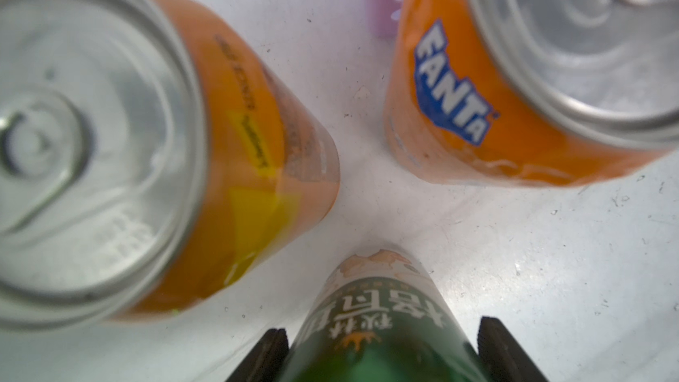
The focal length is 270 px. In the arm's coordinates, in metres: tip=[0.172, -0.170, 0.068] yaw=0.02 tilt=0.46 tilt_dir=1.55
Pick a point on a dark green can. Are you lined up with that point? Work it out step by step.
Dark green can: pixel (381, 301)
Where the gripper would land: (363, 279)
Error right in the picture ≈ 0.004 m
Error up in the picture ≈ 0.019 m, after correcting for the viewing angle (in raw pixels, the point is below the landing spot)
Picture right, in the arm's axes = (cos(yaw), sin(yaw)) = (cos(0.02), sin(0.02)) = (1.000, 0.020)
Picture up, in the arm's axes = (-sin(yaw), cos(yaw)) = (-0.020, 1.000)
Move = error right × picture right + error up × picture up = 0.004 × (1.000, 0.020) + 0.019 × (-0.020, 1.000) = (0.004, 0.019) m
Target = tip + move = (0.172, -0.170) + (0.004, 0.019) = (0.176, -0.151) m
Distance to move = √(0.004² + 0.019²) = 0.019 m
Lined up (within 0.02 m)? 0.019 < 0.02, so yes
